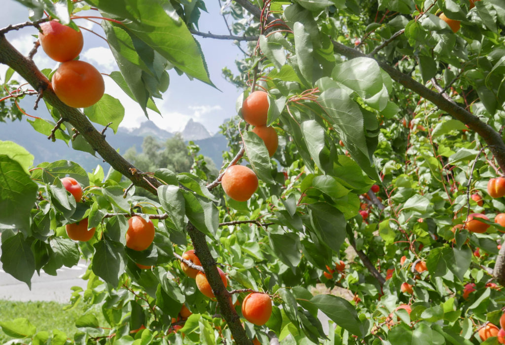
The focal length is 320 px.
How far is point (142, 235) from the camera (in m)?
0.636
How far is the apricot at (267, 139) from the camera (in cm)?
55.7
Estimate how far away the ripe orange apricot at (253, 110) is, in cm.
53.5
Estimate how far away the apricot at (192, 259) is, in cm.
83.6
